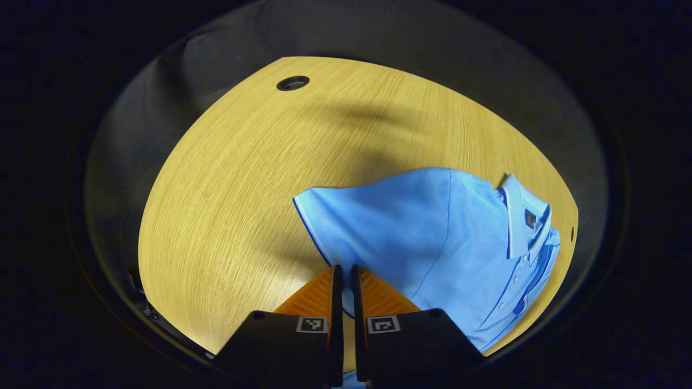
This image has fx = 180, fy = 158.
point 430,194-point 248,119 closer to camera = Point 430,194.
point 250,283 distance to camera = 13.9 centimetres.
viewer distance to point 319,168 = 16.6 centimetres.
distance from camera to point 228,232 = 15.2 centimetres.
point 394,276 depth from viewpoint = 13.1 centimetres.
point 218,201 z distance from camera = 16.1 centimetres.
